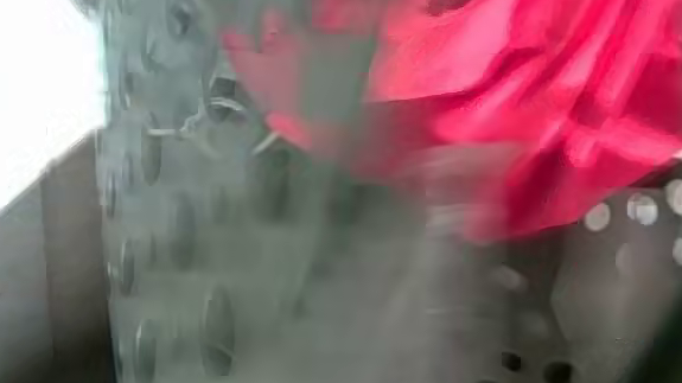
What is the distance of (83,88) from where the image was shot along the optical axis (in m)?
0.444

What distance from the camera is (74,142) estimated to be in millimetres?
463

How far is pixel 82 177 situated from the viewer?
480 mm

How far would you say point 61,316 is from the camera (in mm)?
529
